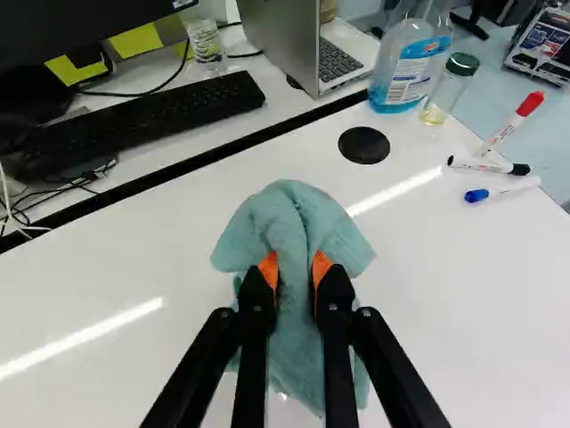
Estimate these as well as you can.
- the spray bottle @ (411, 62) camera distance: 0.326 metres
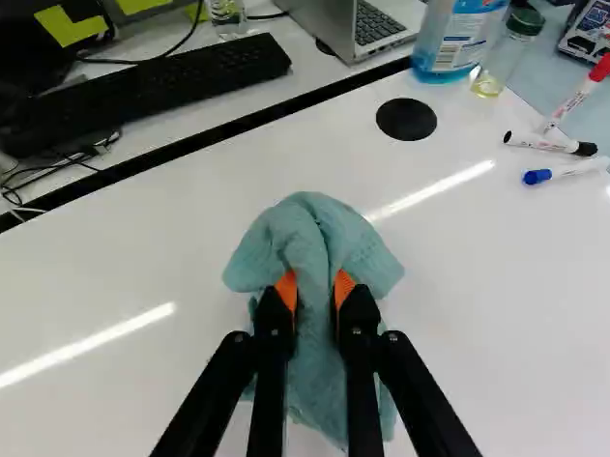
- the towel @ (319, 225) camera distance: 0.146 metres
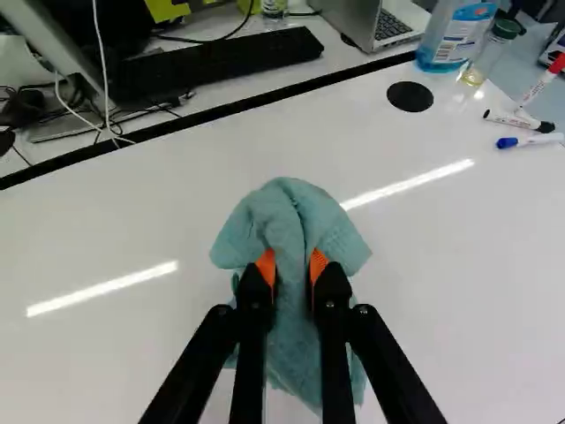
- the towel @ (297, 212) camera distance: 0.142 metres
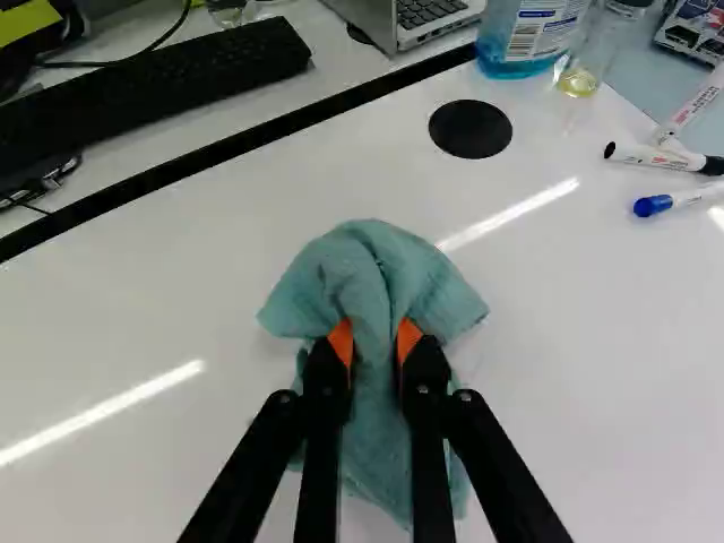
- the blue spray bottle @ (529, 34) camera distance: 0.276 metres
